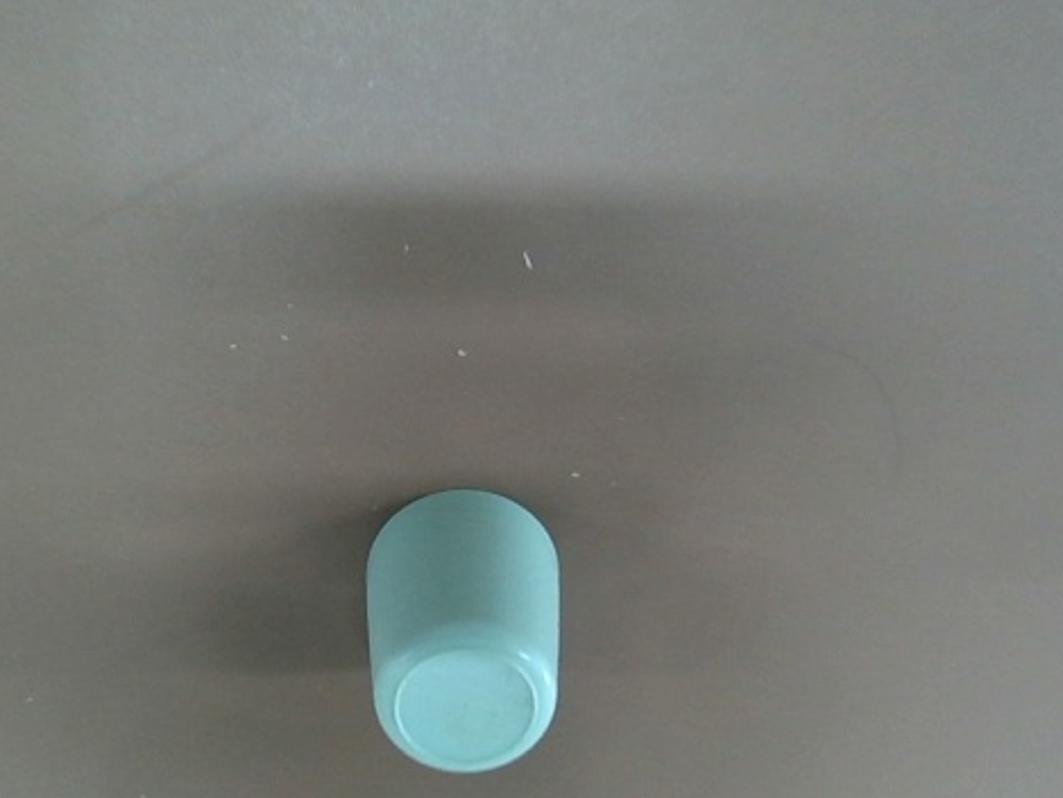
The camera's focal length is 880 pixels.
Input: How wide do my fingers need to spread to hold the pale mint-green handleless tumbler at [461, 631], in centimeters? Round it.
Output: Around 6 cm.
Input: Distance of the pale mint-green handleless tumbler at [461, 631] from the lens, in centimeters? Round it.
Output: Around 26 cm.
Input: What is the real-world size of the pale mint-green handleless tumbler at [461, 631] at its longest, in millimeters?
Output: Around 101 mm.
